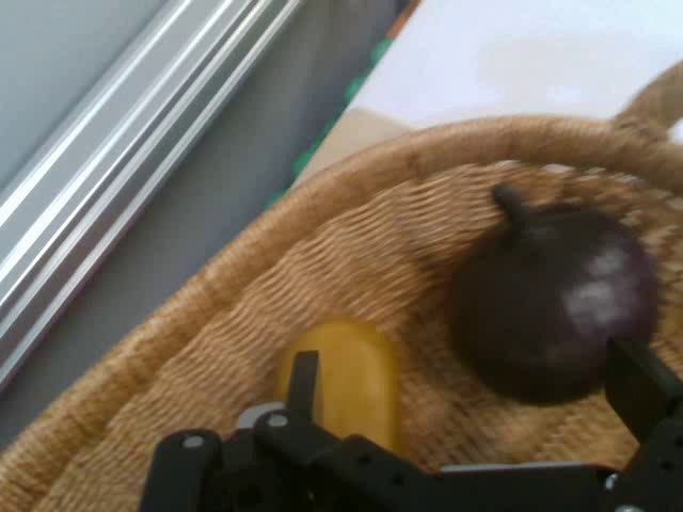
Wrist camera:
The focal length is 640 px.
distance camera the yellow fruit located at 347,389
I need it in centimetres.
22.9
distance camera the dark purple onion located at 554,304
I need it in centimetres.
22.2
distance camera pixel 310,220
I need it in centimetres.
26.6
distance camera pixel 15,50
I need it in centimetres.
41.6
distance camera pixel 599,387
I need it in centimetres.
22.7
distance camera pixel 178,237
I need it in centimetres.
60.4
